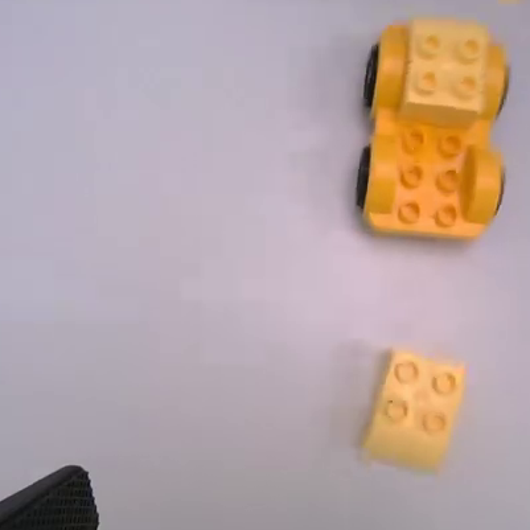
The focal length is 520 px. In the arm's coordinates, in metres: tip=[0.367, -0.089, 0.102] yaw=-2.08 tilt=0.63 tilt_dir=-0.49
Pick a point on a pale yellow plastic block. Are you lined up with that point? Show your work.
Pale yellow plastic block: at (444, 70)
Going straight down, the gripper lands at: (345, 437)
Gap right in the image ≈ 0.041 m
Gap up in the image ≈ 0.146 m
Image right, in the arm's axes = (cos(yaw), sin(yaw)) = (cos(-2.08), sin(-2.08)) = (-0.487, -0.873)
Image up, in the arm's axes = (-sin(yaw), cos(yaw)) = (0.873, -0.487)
Move = gap right × image right + gap up × image up = 0.041 × (-0.487, -0.873) + 0.146 × (0.873, -0.487) = (0.107, -0.107) m
Goal = tip + move = (0.367, -0.089) + (0.107, -0.107) = (0.474, -0.196) m
Distance to move = √(0.107² + (-0.107)²) = 0.151 m
Lined up (within 0.02 m)? 0.151 ≥ 0.02, so no
